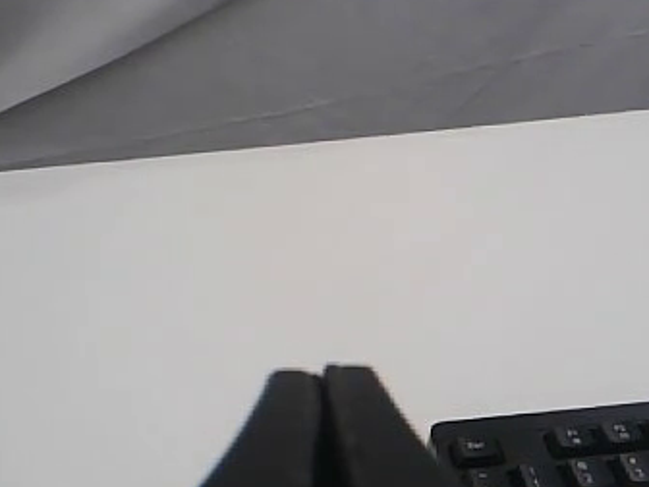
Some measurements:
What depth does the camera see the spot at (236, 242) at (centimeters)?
about 54.2 centimeters
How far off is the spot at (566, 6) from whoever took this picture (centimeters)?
about 102.2 centimeters
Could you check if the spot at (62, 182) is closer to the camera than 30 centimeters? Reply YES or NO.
NO
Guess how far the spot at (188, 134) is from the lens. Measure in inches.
about 39.9 inches
